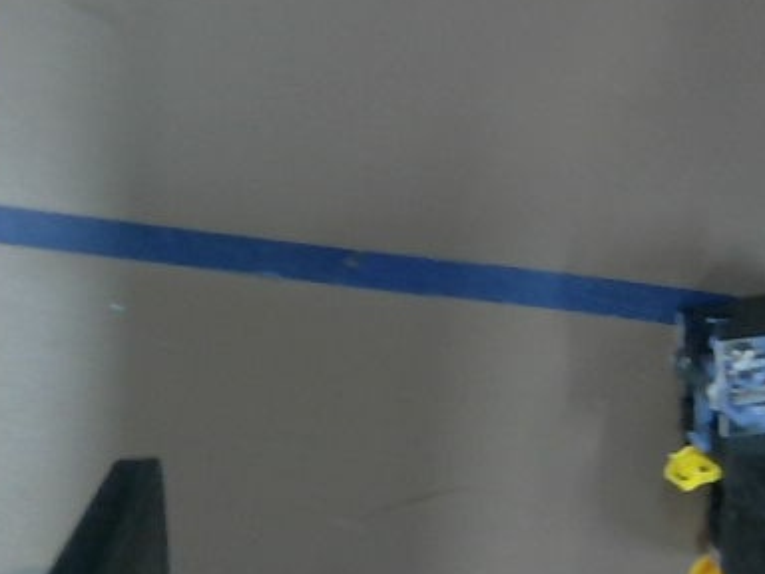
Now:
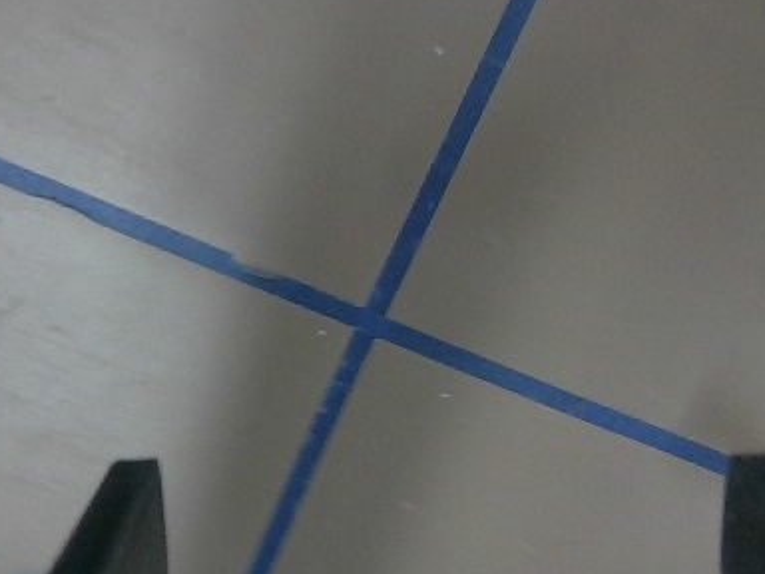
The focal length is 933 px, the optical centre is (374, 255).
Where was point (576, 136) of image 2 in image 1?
out of view
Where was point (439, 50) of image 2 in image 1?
out of view
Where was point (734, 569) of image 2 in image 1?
on the gripper
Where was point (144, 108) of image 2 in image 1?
out of view
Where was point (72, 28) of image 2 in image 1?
out of view
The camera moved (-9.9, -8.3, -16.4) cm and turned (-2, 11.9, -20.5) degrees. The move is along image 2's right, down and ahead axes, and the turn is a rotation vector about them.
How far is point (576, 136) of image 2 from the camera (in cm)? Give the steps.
Match in image 1: out of view, so can't triangulate
Estimated depth ≈ 35.9 cm
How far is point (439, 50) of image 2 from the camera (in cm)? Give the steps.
Match in image 1: out of view, so can't triangulate
Estimated depth ≈ 34.2 cm
